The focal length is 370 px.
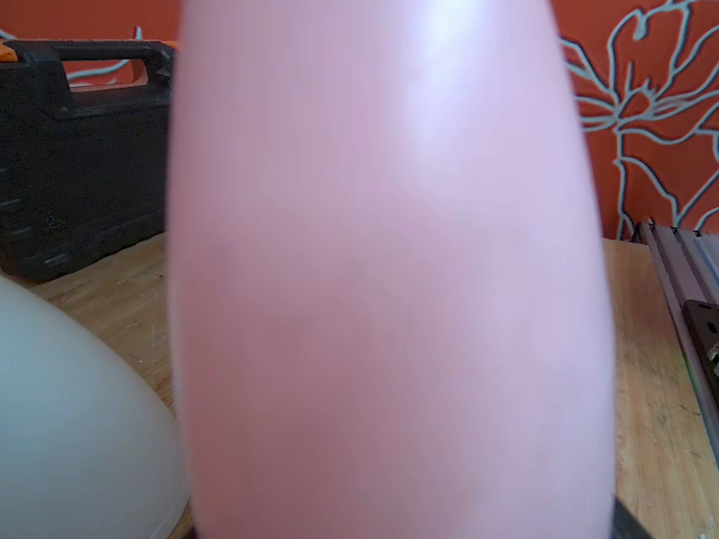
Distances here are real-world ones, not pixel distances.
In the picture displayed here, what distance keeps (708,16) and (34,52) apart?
0.678 m

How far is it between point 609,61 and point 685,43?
0.083 metres

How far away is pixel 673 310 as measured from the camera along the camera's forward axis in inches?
12.62

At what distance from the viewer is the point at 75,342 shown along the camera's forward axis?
17.3 centimetres

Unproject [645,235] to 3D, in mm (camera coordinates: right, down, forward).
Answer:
(401, -46, 462)

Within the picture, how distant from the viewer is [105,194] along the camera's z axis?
1.440ft

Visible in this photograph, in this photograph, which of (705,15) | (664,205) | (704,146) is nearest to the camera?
(705,15)

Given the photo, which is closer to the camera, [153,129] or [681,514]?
[681,514]

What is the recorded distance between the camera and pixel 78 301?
0.403m

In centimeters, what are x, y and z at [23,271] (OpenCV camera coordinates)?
(-31.5, 0.3, 42.5)

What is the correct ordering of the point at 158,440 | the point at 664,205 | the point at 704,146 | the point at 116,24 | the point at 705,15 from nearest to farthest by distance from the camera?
the point at 158,440
the point at 705,15
the point at 704,146
the point at 664,205
the point at 116,24

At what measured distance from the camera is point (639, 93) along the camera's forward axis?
435mm

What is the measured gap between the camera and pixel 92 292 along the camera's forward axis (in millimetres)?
414

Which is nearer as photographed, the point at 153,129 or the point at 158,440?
the point at 158,440

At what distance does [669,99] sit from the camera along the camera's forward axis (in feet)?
1.380

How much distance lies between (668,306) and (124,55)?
60.8 centimetres

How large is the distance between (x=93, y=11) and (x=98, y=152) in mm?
283

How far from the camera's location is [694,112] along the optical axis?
1.351 feet

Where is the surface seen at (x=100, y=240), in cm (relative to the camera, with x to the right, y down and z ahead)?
(-26.7, -2.8, 45.5)

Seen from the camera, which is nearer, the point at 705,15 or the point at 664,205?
the point at 705,15

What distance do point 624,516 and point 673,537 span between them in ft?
0.610

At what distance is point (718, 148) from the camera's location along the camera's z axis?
413 millimetres

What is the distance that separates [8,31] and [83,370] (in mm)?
542
